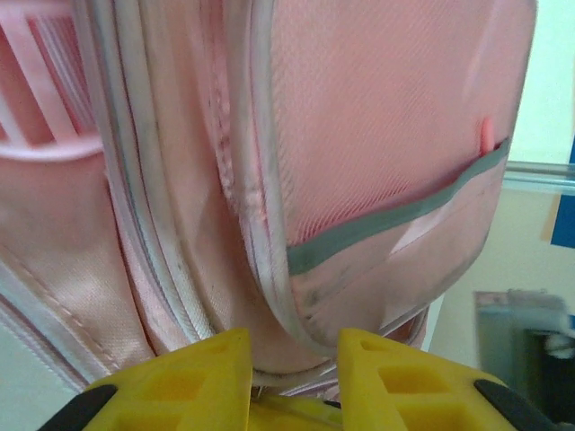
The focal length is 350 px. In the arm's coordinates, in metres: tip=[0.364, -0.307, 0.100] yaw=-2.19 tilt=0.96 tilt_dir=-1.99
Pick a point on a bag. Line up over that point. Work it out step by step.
Bag: at (377, 135)
Where the gripper would land: (237, 321)
Error right in the picture: about 0.051 m
Error up in the picture: about 0.052 m
Picture right, in the arm's axes = (cos(yaw), sin(yaw)) = (cos(-2.19), sin(-2.19)) = (-0.580, -0.814)
Picture up, in the arm's axes = (-sin(yaw), cos(yaw)) = (0.814, -0.580)
Move = error right * picture right + error up * picture up = 0.051 * (-0.580, -0.814) + 0.052 * (0.814, -0.580) = (0.013, -0.072) m
Goal = tip + move = (0.364, -0.307) + (0.013, -0.072) = (0.377, -0.379) m
Length of the move = sqrt(0.013^2 + (-0.072)^2) = 0.073 m
Lined up to begin with (within 0.02 m)? 0.073 >= 0.02, so no
